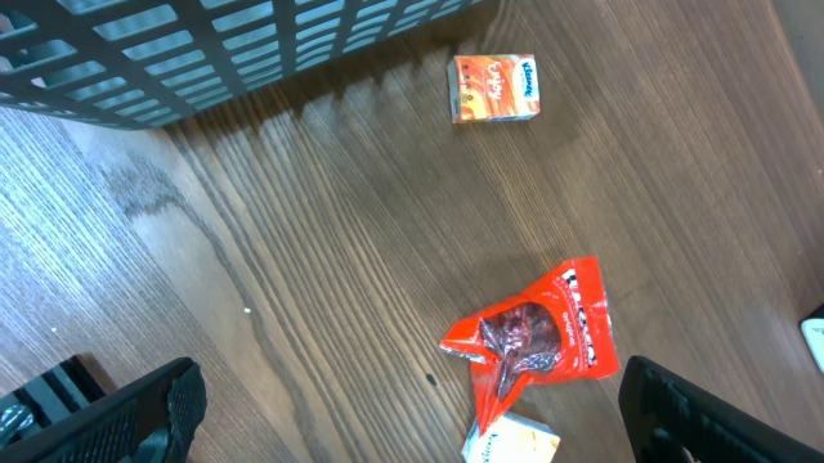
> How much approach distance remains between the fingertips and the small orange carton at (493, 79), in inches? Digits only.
11.8
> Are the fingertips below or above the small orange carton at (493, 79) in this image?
below
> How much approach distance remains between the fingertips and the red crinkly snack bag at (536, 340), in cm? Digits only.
19.9
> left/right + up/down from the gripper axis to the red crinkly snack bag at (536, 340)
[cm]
10.3 right; 15.8 down
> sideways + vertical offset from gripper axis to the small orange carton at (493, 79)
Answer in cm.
6.9 right; 3.4 up
